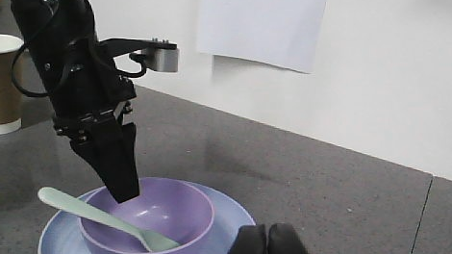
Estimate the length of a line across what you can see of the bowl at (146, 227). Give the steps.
Actual span ≈ 13.0 cm
Edge pixels: (85, 241), (213, 213)
Span in the image = √((213 - 85)² + (241 - 213)²) = 131 px
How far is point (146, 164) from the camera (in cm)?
70.0
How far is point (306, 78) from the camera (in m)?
0.823
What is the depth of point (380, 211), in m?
0.666
